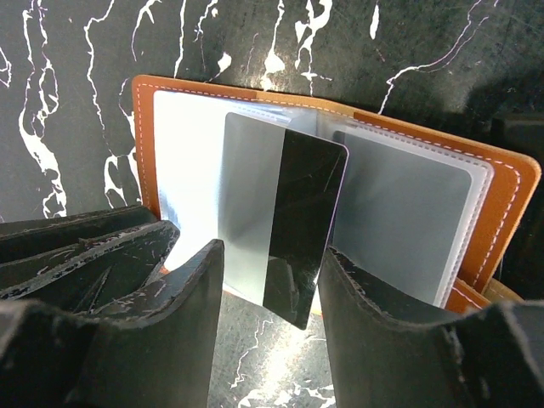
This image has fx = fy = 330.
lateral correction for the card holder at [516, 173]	right: 6.6 cm
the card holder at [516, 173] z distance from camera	8.8 cm
